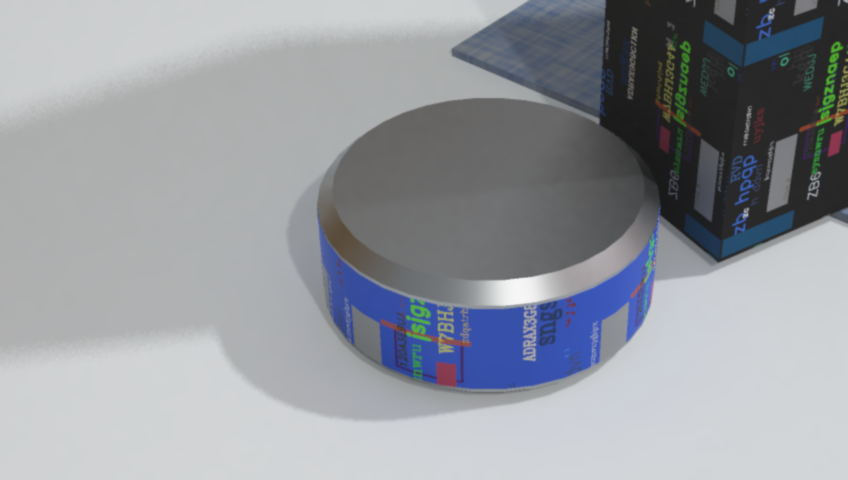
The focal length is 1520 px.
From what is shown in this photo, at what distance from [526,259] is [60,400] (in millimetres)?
118

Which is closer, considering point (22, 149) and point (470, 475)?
point (470, 475)

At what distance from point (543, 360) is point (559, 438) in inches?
0.73

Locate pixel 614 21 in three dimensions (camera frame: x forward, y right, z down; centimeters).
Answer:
(40.2, 5.0, -5.8)

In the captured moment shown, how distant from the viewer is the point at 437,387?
369 mm

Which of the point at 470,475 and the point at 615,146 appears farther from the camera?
the point at 615,146

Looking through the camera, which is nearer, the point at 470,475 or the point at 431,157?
the point at 470,475

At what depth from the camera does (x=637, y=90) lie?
0.40 metres

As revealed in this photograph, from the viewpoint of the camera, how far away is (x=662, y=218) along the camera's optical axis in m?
0.42

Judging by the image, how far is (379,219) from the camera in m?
0.36

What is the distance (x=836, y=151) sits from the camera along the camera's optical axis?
1.309 feet

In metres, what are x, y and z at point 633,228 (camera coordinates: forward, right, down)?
(0.360, 0.050, -0.003)

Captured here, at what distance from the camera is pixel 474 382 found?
14.15 inches

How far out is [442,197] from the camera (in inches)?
14.61

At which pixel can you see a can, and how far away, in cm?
[488,244], 35.6 cm

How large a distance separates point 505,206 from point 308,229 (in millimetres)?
74

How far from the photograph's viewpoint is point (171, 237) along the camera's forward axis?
0.42m

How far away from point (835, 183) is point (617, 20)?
0.240ft
